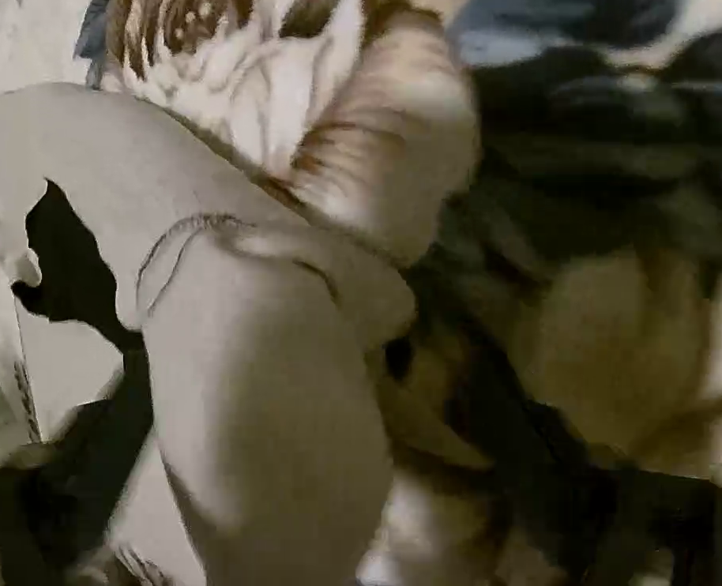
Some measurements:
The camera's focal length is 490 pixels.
- the point at (558, 511) vs the point at (589, 0) nearer: The point at (558, 511)
- the point at (214, 74) vs the point at (437, 133) nearer: The point at (437, 133)
- the point at (71, 43) vs the floral blanket at (713, 246) nearer: The floral blanket at (713, 246)
- the point at (514, 12) vs the point at (234, 493) nearer: The point at (234, 493)
- real distance the point at (234, 493) to the floral blanket at (713, 246): 12.3 centimetres
- 3D dist the point at (71, 43) to the point at (214, 74): 16.8 centimetres
- true distance the point at (589, 0) to the point at (514, 12): 2.2 centimetres
